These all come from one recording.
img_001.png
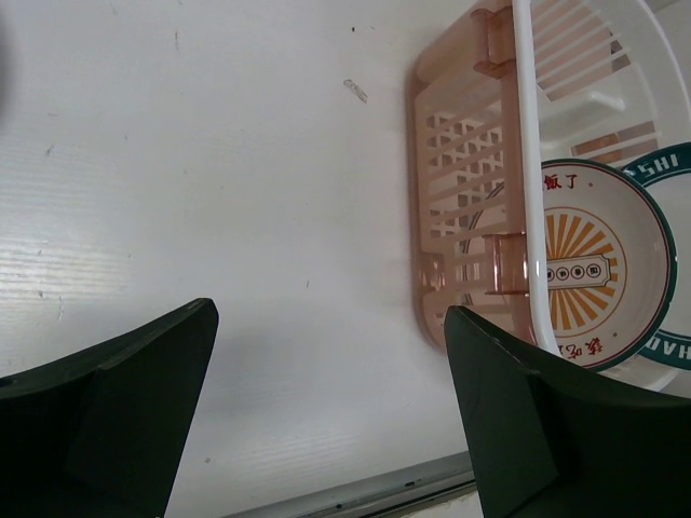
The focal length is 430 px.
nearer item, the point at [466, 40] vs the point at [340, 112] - The point at [466, 40]
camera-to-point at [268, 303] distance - 36.0 centimeters
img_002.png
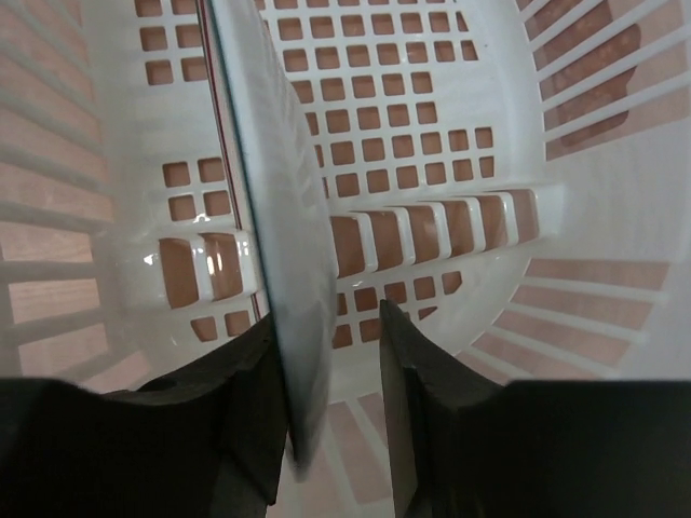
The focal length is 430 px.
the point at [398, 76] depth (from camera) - 29.8 centimeters
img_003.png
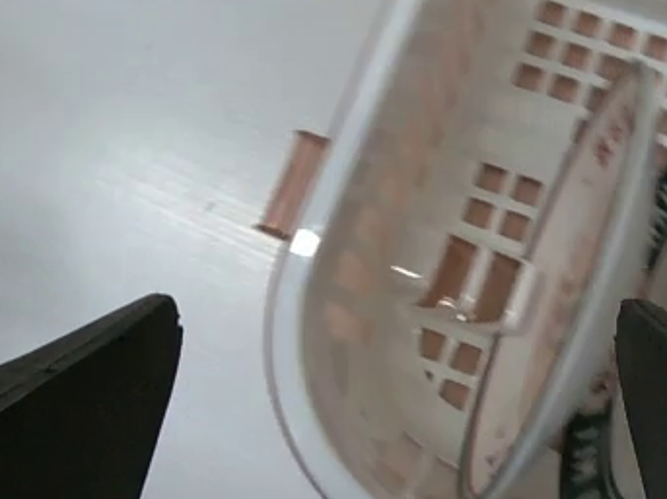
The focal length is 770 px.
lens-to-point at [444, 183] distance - 42.7 centimeters
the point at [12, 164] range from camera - 48.6 centimeters
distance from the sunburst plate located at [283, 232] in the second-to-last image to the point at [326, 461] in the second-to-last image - 15.0 centimeters
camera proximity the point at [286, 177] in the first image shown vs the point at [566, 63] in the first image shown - The point at [286, 177] in the first image shown
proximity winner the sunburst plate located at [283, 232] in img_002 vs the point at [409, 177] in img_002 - The sunburst plate located at [283, 232] in img_002
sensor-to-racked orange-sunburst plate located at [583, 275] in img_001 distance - 38.0 centimeters
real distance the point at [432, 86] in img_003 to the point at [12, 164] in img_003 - 27.6 centimeters
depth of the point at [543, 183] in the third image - 42.6 centimeters
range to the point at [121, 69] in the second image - 25.8 centimeters
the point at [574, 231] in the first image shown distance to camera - 38.6 centimeters
